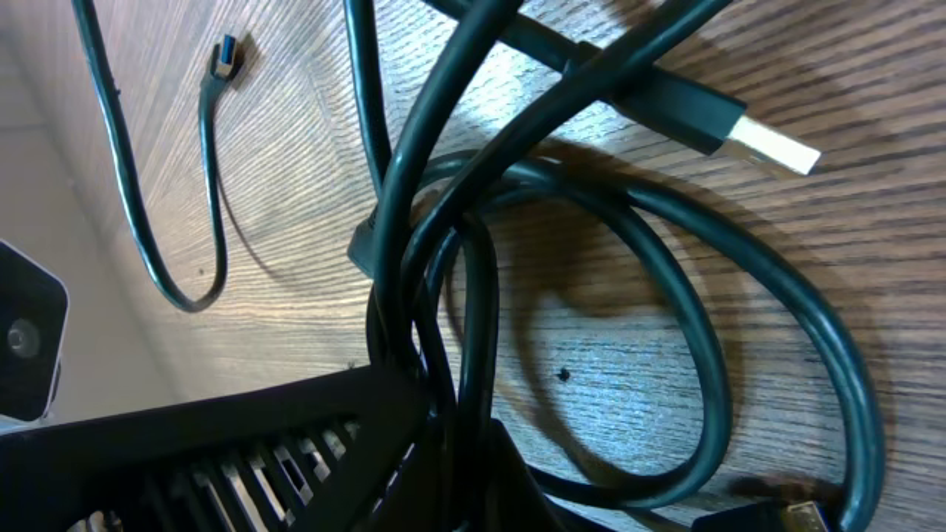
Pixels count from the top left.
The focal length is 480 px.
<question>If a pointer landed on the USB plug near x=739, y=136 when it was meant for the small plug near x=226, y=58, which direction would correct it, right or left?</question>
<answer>left</answer>
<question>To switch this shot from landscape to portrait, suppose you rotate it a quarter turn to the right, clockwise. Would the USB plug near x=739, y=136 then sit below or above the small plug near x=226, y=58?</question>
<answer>below</answer>
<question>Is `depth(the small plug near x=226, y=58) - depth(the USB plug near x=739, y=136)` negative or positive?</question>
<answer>positive</answer>
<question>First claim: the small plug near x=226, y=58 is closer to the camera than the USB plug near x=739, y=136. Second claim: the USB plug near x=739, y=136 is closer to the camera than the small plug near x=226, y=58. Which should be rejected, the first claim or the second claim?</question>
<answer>the first claim</answer>
